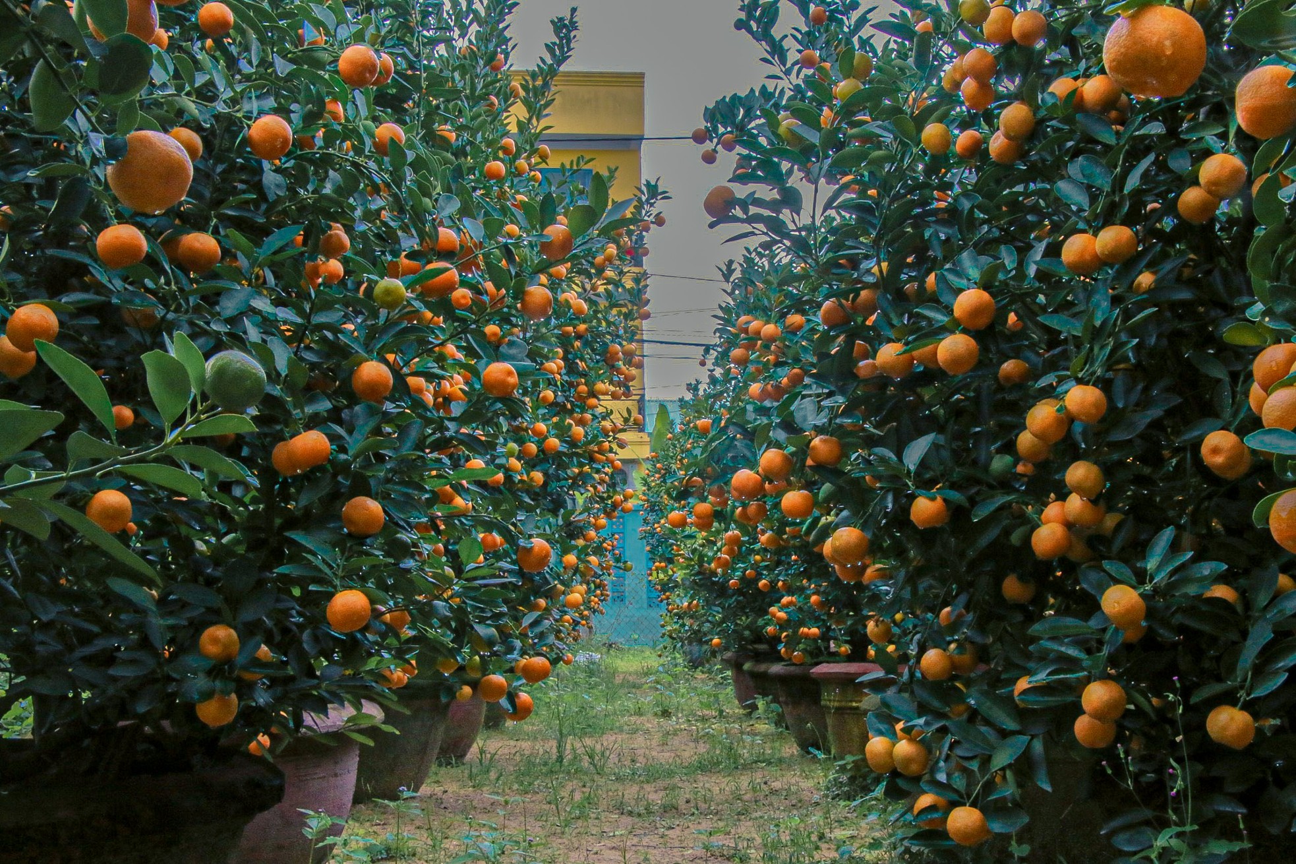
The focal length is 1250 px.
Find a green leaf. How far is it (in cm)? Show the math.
Position in the image: (101, 539)
Edges: (45, 501), (161, 580)
Span in pixels = √((161 − 45)² + (580 − 501)²) = 140 px
True span ≈ 6.1 cm
Distance from the camera = focal length × true span / span in pixels = 1250 × 6.1 / 140 = 54.5 cm
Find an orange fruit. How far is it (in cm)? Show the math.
Position in the image: (149, 173)
Edges: (118, 196), (183, 150)
Span in pixels = √((183 − 118)² + (196 − 150)²) = 80 px
True span ≈ 3.8 cm
Distance from the camera = focal length × true span / span in pixels = 1250 × 3.8 / 80 = 59.4 cm
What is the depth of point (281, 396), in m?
0.788
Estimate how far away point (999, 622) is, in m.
0.866
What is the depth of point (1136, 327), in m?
0.792
